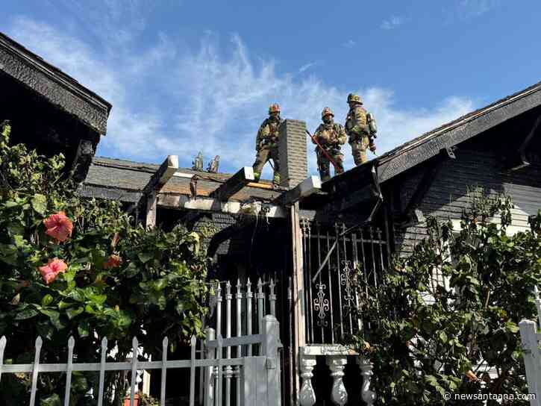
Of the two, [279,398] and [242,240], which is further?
[242,240]

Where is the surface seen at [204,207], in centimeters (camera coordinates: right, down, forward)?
(-82, 5, 643)

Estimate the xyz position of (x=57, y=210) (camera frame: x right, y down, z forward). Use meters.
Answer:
(-1.48, 0.05, 3.55)

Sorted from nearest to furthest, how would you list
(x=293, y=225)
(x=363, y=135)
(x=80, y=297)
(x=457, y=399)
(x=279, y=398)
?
(x=80, y=297)
(x=279, y=398)
(x=457, y=399)
(x=293, y=225)
(x=363, y=135)

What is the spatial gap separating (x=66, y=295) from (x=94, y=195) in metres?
3.52

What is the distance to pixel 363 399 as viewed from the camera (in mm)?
6398

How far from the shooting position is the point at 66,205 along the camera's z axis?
3.84 metres

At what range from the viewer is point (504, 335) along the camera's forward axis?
448 cm

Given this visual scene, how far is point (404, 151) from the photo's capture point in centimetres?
721

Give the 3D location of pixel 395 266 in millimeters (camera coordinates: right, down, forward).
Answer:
(1313, 664, 5395)

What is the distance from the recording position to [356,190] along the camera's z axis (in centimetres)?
736

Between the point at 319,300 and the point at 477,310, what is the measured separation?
2.30m

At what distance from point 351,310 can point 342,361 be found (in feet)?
3.50

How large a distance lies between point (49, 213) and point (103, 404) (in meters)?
1.29

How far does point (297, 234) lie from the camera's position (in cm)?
661

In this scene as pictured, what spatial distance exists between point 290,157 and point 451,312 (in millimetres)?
4305

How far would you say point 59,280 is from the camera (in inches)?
116

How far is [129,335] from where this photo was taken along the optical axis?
332cm

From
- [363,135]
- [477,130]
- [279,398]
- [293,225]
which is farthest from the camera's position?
[363,135]

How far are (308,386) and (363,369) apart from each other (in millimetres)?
862

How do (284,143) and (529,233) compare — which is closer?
(529,233)

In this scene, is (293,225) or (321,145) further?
(321,145)

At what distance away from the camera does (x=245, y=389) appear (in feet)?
10.8
